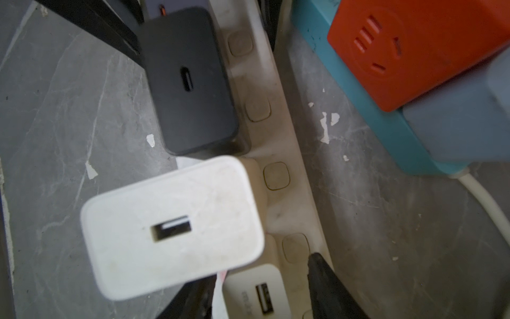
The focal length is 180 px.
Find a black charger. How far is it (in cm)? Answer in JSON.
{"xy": [190, 83], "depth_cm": 6.6}
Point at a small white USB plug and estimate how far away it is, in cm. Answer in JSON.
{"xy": [255, 297], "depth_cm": 7.5}
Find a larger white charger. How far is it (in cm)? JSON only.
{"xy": [171, 229], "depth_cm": 5.5}
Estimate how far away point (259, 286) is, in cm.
7.6
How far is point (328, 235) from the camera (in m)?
0.135
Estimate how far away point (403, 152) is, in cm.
12.3
